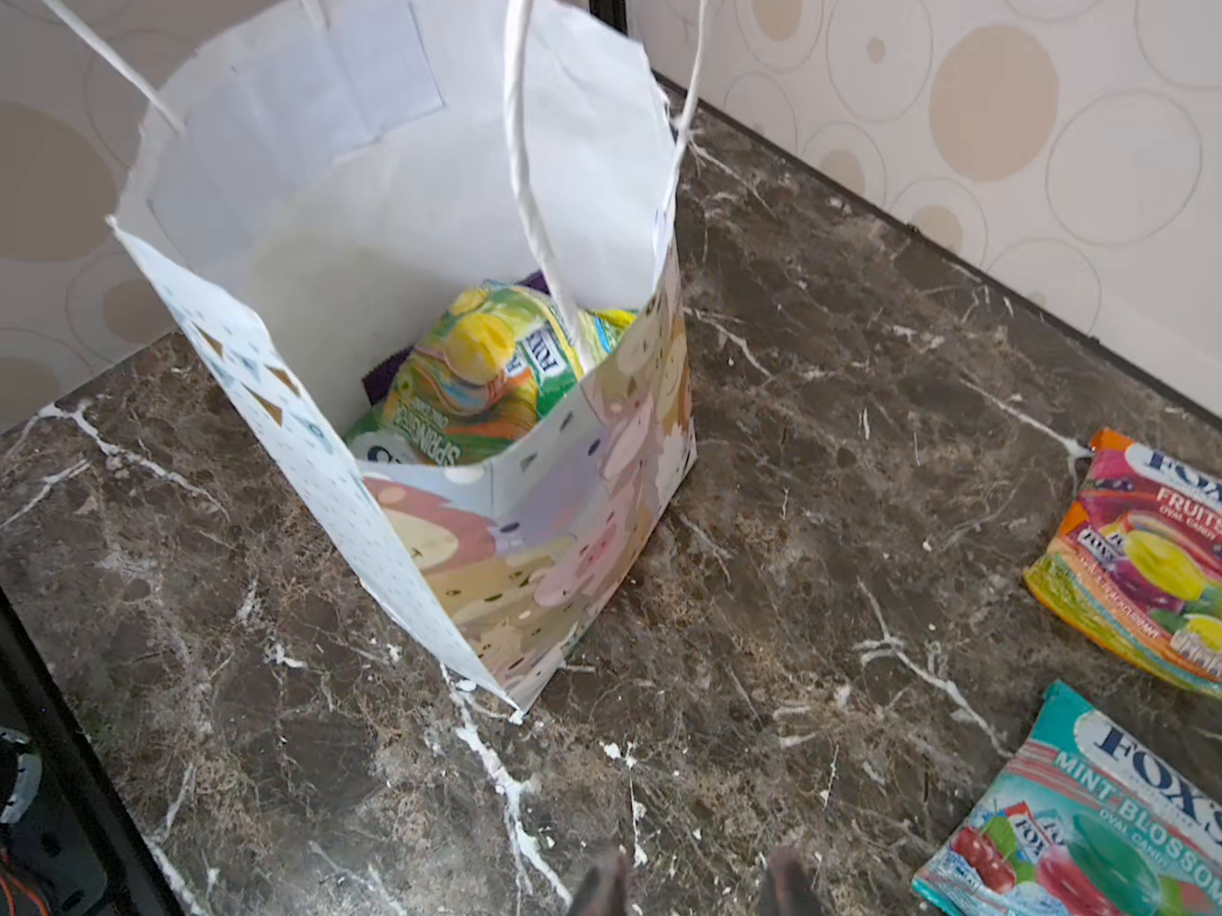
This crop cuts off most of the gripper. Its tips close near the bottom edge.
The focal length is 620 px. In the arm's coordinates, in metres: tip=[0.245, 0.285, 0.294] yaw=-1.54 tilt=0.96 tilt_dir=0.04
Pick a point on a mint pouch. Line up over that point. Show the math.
Mint pouch: at (1096, 873)
Spot straight below the gripper: (689, 895)
Offset right in the picture ~ 0.215 m
Offset up in the picture ~ 0.008 m
Picture right, in the arm's axes = (cos(yaw), sin(yaw)) = (cos(-1.54), sin(-1.54)) = (0.031, -1.000)
Picture up, in the arm's axes = (-sin(yaw), cos(yaw)) = (1.000, 0.031)
Move = offset right * picture right + offset up * picture up = 0.215 * (0.031, -1.000) + 0.008 * (1.000, 0.031) = (0.015, -0.215) m
Goal = tip + move = (0.245, 0.285) + (0.015, -0.215) = (0.260, 0.070) m
Distance to move = sqrt(0.015**2 + (-0.215)**2) = 0.216 m
Lined up already (within 0.02 m)? 0.216 >= 0.02, so no
